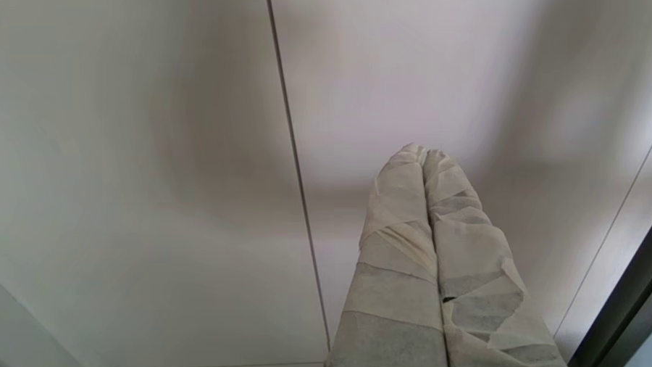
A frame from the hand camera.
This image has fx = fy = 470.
Compare the depth of the point at (98,289) and the point at (575,146); which is closer to the camera?
a) the point at (575,146) b) the point at (98,289)

a

The point at (297,294) nearer to the lens than the point at (301,128)?
a) No b) Yes

a

Tell me the distance from the viewpoint to the point at (274,269).
a) 7.4 cm b) 74.1 cm c) 34.5 cm d) 16.0 cm

b

